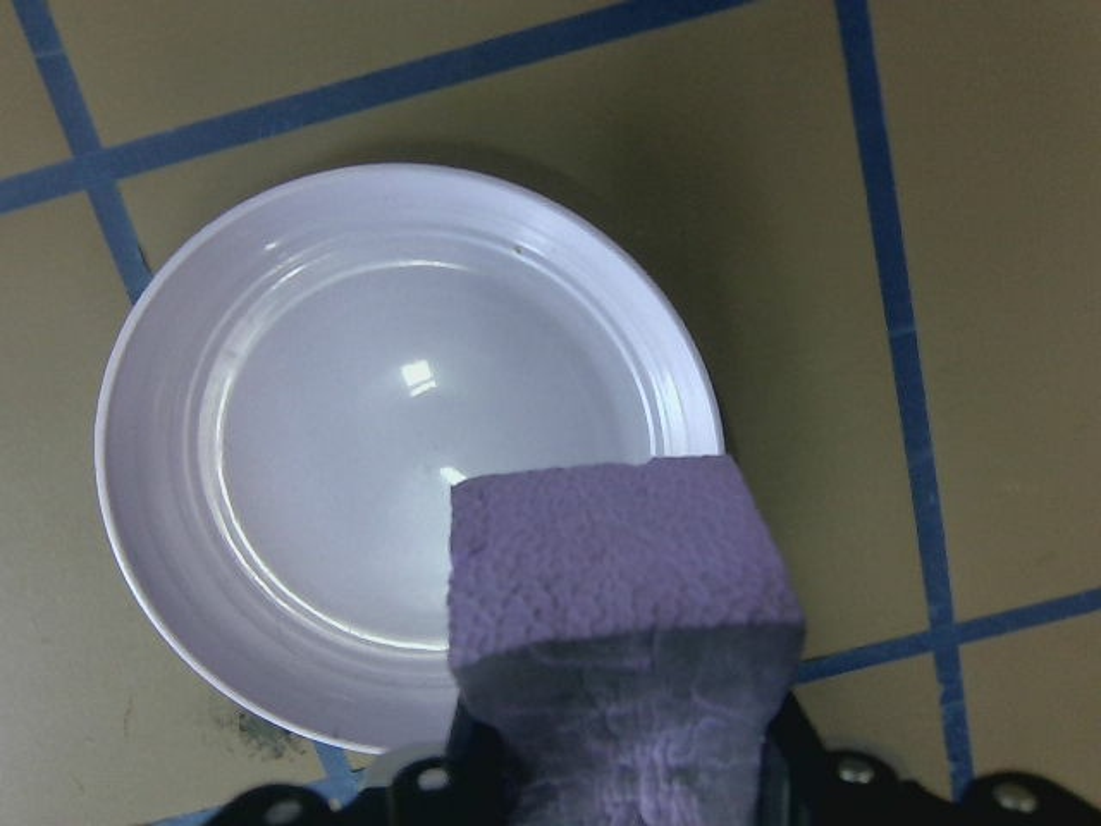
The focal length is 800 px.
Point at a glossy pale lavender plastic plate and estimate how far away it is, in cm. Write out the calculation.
Location: (260, 517)
Opposite edges: (165, 642), (578, 219)
Size in the image = sqrt((578 - 165)^2 + (642 - 219)^2) = 591 px
Real size: about 19.2 cm
Distance from the camera = focal length * real size / size in the image = 800 * 19.2 / 591 = 26.0 cm
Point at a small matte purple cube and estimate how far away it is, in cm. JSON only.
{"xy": [616, 620], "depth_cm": 12.0}
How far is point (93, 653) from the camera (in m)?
0.293
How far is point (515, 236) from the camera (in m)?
0.247
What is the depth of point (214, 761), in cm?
30.7
